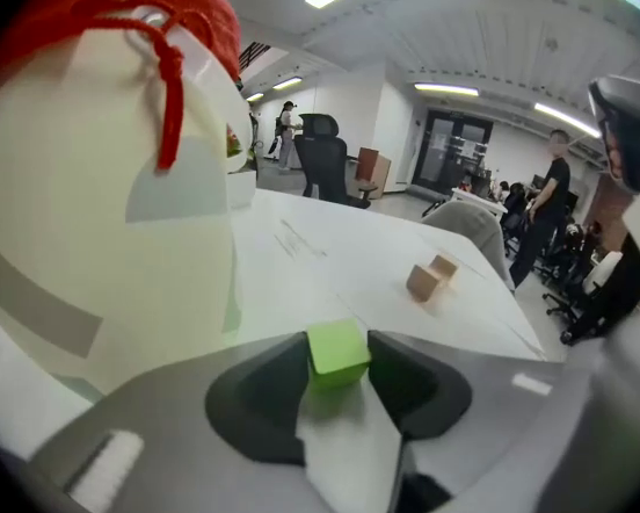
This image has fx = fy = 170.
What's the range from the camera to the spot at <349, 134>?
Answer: Approximately 320.2 centimetres.
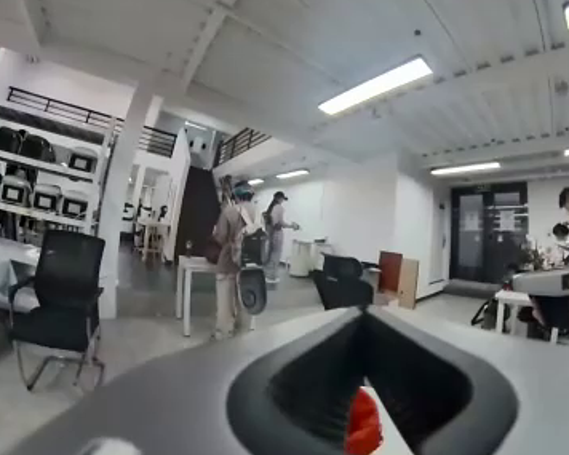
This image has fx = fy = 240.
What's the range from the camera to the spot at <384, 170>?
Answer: Approximately 397.6 centimetres.
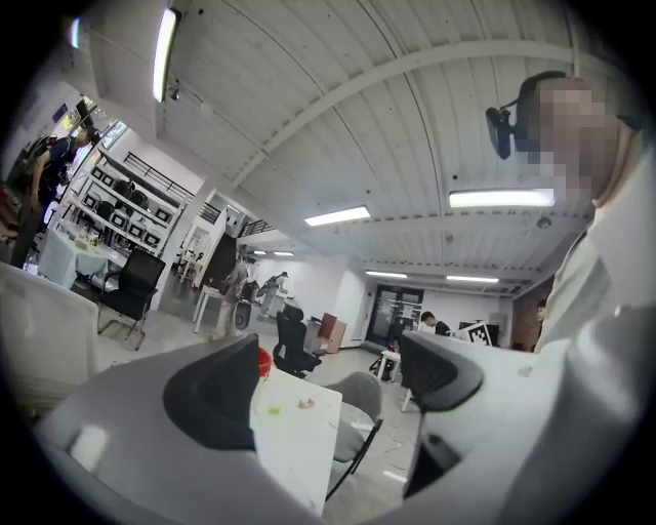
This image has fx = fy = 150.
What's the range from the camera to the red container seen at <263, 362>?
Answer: Approximately 50.5 centimetres.
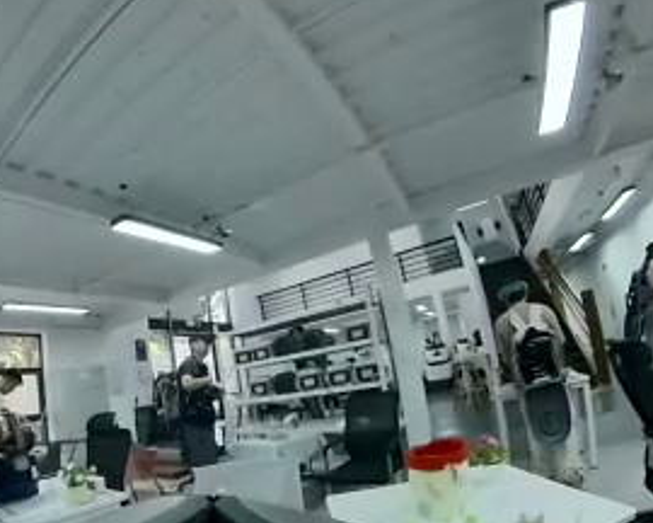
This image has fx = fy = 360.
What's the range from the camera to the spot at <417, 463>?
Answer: Approximately 99.9 centimetres.
